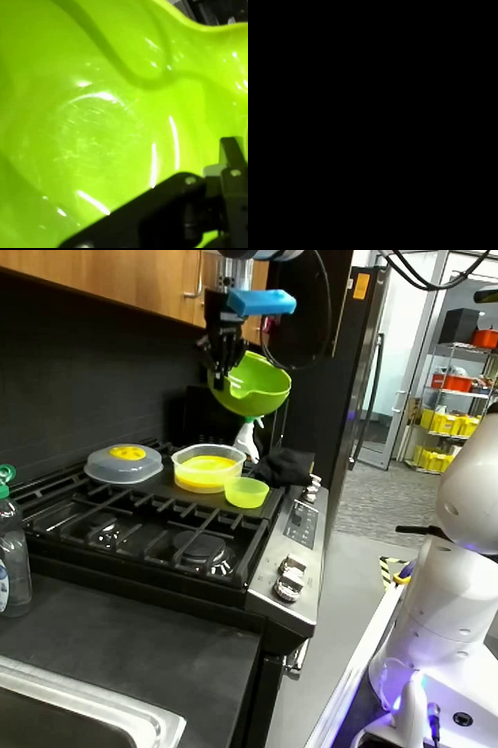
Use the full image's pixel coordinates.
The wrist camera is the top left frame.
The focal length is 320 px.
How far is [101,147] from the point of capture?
218 mm

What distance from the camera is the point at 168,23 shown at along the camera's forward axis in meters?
0.166

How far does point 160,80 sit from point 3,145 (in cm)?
10.5

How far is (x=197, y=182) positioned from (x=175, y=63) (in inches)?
3.60

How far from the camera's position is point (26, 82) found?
0.213 metres

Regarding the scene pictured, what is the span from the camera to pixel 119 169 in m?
0.217

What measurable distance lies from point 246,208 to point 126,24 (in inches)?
4.84

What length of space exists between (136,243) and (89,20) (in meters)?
0.132

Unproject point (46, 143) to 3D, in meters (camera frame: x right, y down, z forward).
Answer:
(-0.049, 0.013, 0.220)

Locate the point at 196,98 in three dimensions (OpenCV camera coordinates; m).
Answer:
(0.044, -0.016, 0.191)

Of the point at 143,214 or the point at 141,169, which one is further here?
the point at 141,169

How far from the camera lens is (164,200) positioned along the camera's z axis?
0.347ft

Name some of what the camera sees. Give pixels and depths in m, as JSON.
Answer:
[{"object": "bowl", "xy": [78, 114], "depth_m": 0.219}]

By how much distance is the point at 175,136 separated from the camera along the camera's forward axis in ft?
0.682

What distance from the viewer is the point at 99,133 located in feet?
0.715

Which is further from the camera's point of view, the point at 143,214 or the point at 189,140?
the point at 189,140

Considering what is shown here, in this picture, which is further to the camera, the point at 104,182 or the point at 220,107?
the point at 104,182

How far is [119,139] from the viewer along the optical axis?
0.217 meters
